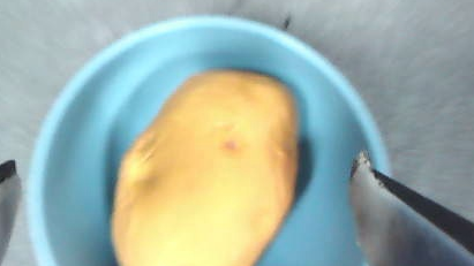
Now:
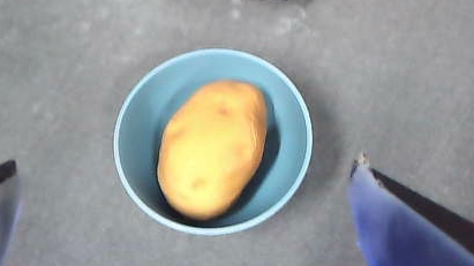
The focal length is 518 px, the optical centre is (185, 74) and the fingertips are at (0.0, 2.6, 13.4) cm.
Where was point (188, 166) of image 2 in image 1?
[166, 247]
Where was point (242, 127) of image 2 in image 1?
[263, 177]
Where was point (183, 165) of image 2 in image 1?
[158, 244]
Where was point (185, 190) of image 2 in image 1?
out of view
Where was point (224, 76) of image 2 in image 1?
[229, 62]
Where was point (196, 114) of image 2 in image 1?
[181, 147]
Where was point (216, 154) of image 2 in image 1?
[216, 231]
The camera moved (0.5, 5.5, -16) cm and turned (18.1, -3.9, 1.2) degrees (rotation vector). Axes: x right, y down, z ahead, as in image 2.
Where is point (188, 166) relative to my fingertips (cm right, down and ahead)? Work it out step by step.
Match in image 1: (166, 247)
Lens distortion: small
With the camera's turn undone = (166, 247) rotated by (-18.1, 3.9, -1.2) degrees = (208, 458)
Shift in y = 458 - 166 = 292 px
Pixels from centre = 458 - 74 = 384 px
Depth = (focal length · move down - pixels from centre · move ahead) / shift = (518 · 5.5 - 384 · (-16)) / 292 = (2849 - (-6144)) / 292 = 8993 / 292 = 30.8 cm
Right of the camera = (x - centre x) · depth / focal length = (188 - 185) · 30.8 / 518 = 0.2 cm
Down from the camera = (y - centre y) · depth / focal length = (166 - 74) · 30.8 / 518 = 5.5 cm
From the fingertips = (right, down, depth) - fingertips = (0.2, 5.5, 30.8) - (0.0, 2.6, 13.4) = (0.2, 2.9, 17.4) cm
Would the fingertips close on that exact spot? no
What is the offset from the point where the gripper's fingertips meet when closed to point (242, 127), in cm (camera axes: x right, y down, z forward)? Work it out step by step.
Match in image 1: (263, 177)
Lens distortion: small
With the camera's turn undone = (263, 177) rotated by (-18.1, 3.9, -1.2) degrees = (316, 366)
Shift in y = 366 - 127 = 239 px
Pixels from centre = 366 - 74 = 292 px
Depth = (focal length · move down - pixels from centre · move ahead) / shift = (518 · 5.5 - 292 · (-16)) / 239 = (2849 - (-4672)) / 239 = 7521 / 239 = 31.5 cm
Right of the camera = (x - centre x) · depth / focal length = (242 - 185) · 31.5 / 518 = 3.5 cm
Down from the camera = (y - centre y) · depth / focal length = (127 - 74) · 31.5 / 518 = 3.2 cm
From the fingertips = (right, down, depth) - fingertips = (3.5, 3.2, 31.5) - (0.0, 2.6, 13.4) = (3.5, 0.6, 18.1) cm
Would the fingertips close on that exact spot? no
